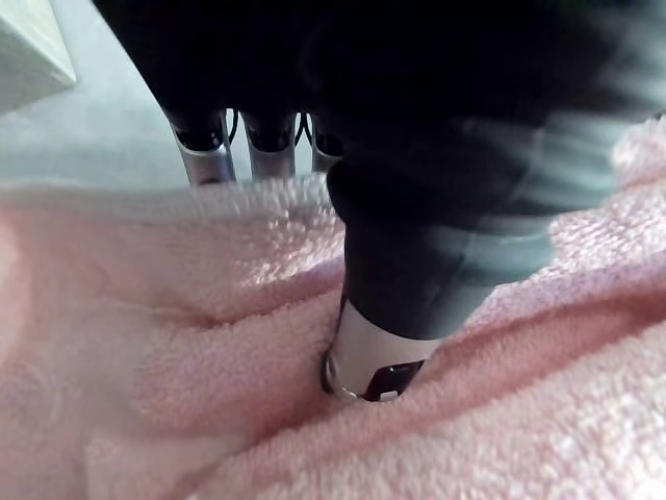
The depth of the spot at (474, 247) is 7.1 centimeters.
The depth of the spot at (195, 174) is 12.4 centimeters.
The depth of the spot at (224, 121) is 11.2 centimeters.
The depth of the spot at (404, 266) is 7.3 centimeters.
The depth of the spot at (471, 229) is 6.8 centimeters.
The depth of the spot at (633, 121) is 5.2 centimeters.
